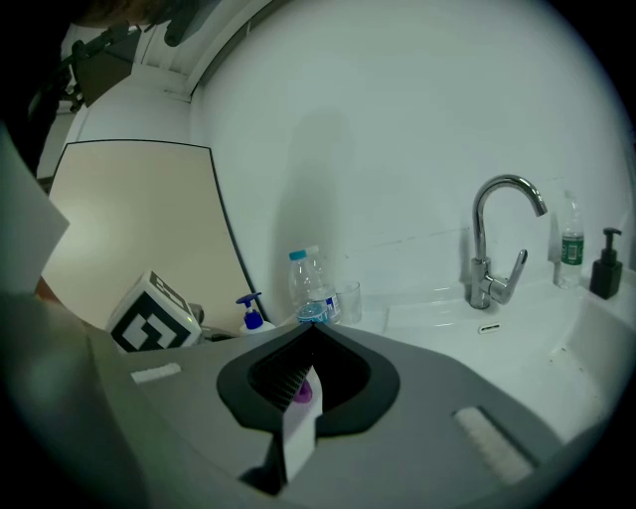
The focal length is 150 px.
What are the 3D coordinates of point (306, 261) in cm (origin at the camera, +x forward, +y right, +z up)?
(27.8, -2.2, -1.9)

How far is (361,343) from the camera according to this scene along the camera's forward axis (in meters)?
0.075

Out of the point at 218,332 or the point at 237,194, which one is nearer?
the point at 218,332

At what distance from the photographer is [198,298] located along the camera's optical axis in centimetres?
53.3

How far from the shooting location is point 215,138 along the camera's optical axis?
0.710 metres

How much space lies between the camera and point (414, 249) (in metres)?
0.343

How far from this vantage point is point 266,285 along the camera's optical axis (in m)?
0.659

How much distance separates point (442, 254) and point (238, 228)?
818 millimetres

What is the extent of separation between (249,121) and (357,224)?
69.2cm

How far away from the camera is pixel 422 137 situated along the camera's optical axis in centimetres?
27.2

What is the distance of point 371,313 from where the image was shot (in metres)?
0.386

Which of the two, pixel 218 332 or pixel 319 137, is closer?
pixel 218 332

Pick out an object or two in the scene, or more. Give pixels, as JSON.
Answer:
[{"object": "black pump bottle", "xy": [604, 262]}]

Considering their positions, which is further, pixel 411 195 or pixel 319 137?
pixel 319 137

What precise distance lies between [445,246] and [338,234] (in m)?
0.289

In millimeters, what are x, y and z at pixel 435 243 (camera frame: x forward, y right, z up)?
(314, 289, 21)

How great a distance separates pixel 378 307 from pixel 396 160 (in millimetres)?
394

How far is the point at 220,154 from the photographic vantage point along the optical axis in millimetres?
696
